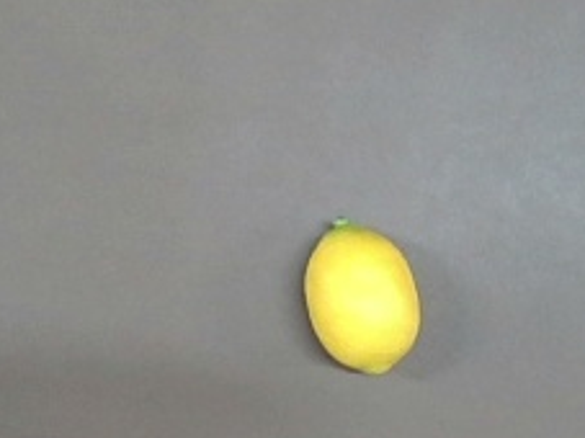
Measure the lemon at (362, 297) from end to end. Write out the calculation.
Physical size ≈ 8.6 cm
Opposite edges: (362, 225), (362, 372)
Apparent size = 372 - 225 = 147 px
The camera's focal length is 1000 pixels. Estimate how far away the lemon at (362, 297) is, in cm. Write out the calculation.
Distance from the camera = focal length × physical size / apparent size = 1000 × 8.6 / 147 = 58.5 cm
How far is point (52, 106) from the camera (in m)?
0.615
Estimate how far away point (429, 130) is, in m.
0.606
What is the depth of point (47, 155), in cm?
61.8
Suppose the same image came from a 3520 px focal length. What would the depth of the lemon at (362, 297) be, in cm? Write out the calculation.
Distance from the camera = focal length × physical size / apparent size = 3520 × 8.6 / 147 = 205.9 cm
